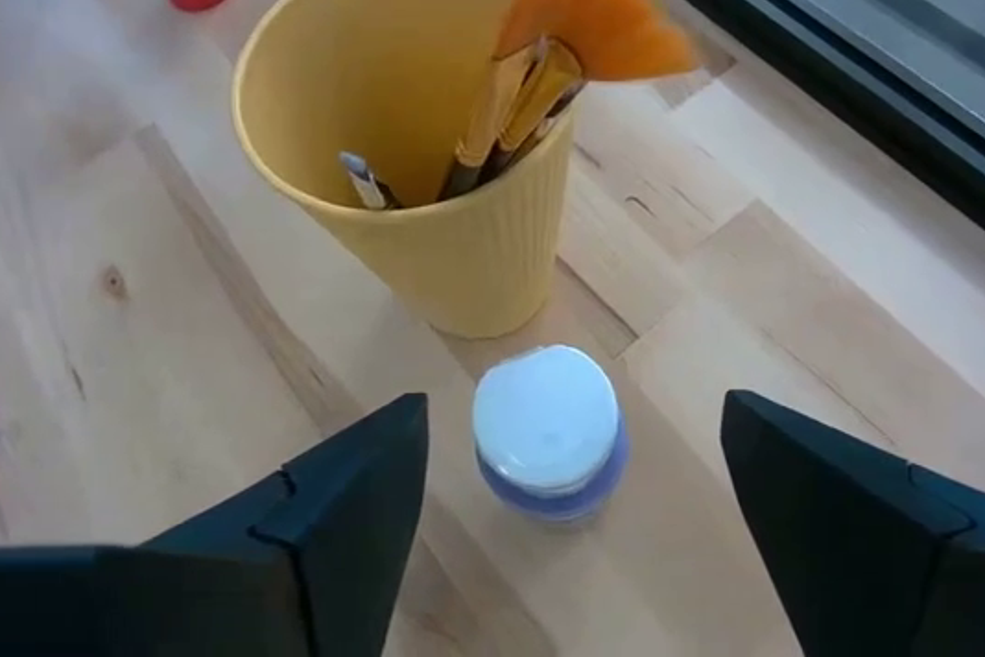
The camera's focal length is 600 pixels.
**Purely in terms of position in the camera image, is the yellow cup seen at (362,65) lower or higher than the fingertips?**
Higher

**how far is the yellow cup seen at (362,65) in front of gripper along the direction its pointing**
8.6 centimetres

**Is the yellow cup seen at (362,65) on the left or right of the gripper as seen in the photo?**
Left

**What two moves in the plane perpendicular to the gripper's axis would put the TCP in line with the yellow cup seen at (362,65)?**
Left: 5.8 centimetres / up: 6.4 centimetres

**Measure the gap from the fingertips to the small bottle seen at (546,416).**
0.8 centimetres

